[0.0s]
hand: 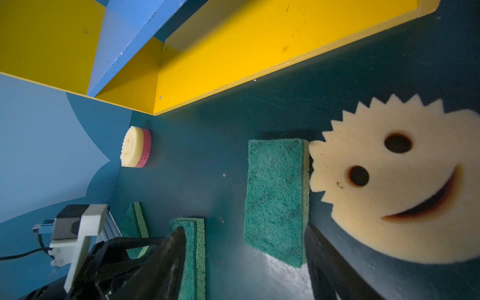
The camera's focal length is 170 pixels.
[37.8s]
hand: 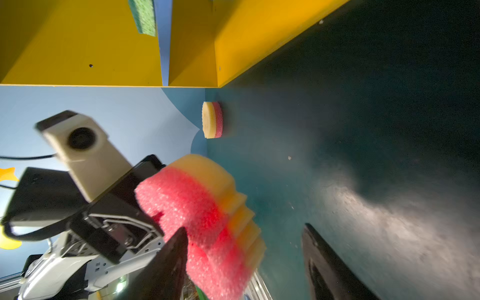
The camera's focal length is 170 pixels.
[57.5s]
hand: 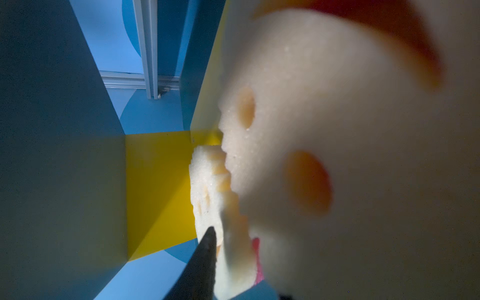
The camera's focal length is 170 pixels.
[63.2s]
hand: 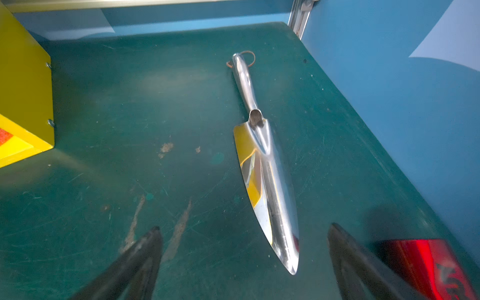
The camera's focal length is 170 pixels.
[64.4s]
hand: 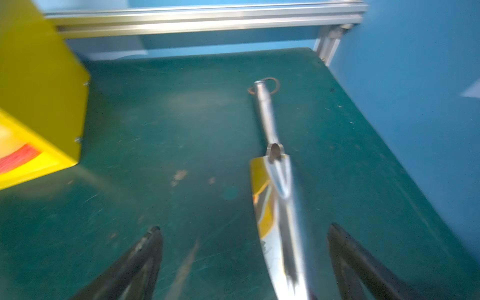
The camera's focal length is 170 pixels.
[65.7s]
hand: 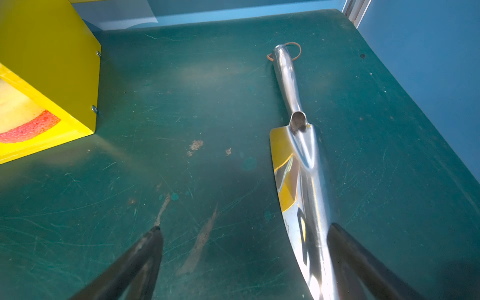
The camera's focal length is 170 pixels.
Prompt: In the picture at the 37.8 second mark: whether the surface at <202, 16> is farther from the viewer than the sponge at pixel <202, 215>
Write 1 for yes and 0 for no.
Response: 1

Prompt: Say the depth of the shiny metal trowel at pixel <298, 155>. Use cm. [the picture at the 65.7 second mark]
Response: 17.5 centimetres

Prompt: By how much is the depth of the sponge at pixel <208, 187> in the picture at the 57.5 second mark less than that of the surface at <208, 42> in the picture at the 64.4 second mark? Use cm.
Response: 25.9 centimetres

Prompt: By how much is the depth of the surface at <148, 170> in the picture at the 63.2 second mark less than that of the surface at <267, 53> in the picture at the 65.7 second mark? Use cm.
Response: 8.8 centimetres

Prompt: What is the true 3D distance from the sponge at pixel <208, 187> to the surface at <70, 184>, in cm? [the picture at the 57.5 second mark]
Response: 9.9 centimetres

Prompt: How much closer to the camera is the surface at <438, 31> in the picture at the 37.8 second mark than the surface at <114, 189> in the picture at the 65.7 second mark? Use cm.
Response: 9.0 centimetres

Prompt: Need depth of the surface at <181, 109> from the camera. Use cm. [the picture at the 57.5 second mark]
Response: 53.8 centimetres

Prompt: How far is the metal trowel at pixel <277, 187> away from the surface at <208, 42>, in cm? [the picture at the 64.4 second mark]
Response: 33.3 centimetres

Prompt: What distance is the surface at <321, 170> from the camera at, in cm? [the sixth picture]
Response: 17.2 centimetres

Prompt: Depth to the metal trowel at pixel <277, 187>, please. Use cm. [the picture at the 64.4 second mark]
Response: 18.9 centimetres

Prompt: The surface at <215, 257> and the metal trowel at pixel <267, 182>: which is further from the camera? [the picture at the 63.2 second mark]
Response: The metal trowel at pixel <267, 182>

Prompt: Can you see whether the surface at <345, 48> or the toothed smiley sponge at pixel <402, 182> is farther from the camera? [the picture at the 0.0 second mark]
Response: The surface at <345, 48>

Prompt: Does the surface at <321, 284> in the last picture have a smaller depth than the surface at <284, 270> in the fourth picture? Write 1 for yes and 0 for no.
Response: 1

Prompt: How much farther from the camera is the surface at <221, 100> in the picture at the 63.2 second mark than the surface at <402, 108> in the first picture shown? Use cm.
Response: 15.7 centimetres

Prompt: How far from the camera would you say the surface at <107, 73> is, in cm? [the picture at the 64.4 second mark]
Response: 34.1 centimetres

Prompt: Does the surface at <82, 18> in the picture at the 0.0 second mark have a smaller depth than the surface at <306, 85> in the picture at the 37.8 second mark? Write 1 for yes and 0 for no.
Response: 0

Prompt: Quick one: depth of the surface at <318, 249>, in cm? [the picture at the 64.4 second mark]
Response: 17.3 centimetres

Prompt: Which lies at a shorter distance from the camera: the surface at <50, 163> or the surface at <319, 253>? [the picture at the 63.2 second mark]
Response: The surface at <319, 253>

